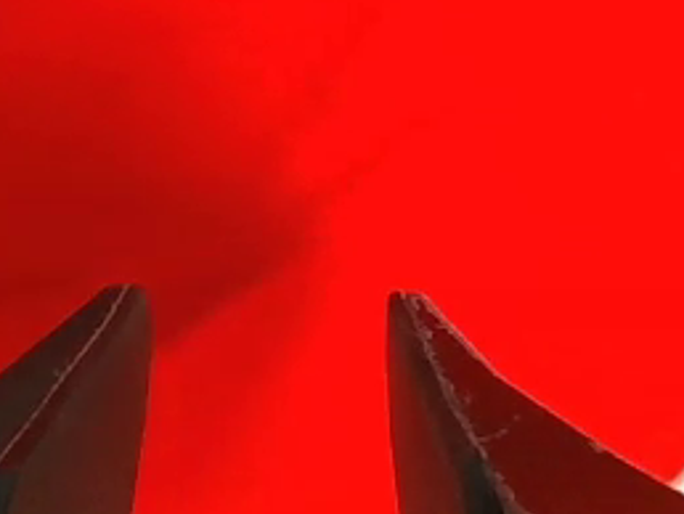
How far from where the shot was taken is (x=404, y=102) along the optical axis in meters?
0.17

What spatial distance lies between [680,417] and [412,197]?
93 mm

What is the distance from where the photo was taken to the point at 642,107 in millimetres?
190

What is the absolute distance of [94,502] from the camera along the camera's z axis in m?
0.11

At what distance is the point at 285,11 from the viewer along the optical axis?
157mm

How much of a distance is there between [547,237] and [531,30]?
42 millimetres

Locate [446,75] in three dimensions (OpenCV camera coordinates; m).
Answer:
(0.018, -0.031, 0.172)

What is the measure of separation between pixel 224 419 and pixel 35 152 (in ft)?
0.20

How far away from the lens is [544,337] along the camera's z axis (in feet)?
0.68

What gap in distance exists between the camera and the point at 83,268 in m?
0.17

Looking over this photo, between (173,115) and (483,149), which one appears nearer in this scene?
(173,115)

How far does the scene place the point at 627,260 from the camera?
0.21 m

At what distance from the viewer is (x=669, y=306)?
8.55 inches

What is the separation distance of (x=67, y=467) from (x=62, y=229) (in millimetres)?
72

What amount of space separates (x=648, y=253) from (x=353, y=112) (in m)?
0.07

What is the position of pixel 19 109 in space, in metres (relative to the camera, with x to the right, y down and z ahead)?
(-0.047, -0.022, 0.150)

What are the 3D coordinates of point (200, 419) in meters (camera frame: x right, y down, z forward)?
(-0.025, 0.028, 0.187)

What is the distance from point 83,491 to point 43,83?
0.226ft

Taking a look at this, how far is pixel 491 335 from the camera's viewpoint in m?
0.20
